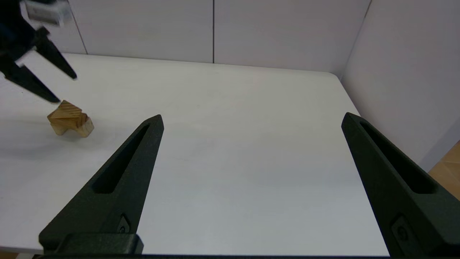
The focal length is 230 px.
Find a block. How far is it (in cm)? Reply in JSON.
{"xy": [70, 120], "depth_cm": 41.4}
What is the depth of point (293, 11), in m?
0.58
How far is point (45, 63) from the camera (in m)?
0.67
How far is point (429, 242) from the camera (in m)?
0.07
